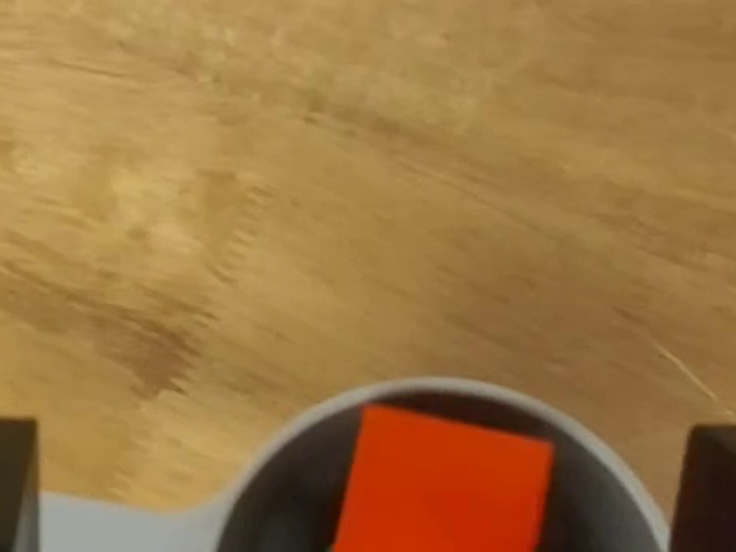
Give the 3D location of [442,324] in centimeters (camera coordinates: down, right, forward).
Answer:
(1.1, 1.6, 29.0)

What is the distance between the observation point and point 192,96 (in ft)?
0.974

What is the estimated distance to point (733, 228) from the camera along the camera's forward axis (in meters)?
0.297

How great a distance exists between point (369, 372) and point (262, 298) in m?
0.031

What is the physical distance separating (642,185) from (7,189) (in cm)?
15.0

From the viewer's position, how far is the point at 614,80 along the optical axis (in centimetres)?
30.2

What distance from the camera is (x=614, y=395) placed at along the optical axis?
289 millimetres

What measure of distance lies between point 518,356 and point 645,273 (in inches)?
1.34

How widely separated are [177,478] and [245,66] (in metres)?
0.101

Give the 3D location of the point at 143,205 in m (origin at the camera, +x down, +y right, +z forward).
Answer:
(-0.017, -0.054, 0.291)

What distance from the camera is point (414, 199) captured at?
29.5 centimetres

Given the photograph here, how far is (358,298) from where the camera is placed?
0.290m

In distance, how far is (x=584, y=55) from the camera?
0.303 m

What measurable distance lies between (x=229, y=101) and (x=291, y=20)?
2.5 cm

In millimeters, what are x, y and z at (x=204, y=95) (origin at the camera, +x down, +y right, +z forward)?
(-44, -40, 297)

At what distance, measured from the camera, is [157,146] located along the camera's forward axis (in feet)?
0.965

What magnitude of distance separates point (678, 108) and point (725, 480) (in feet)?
0.521

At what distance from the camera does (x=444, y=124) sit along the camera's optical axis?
0.979 ft
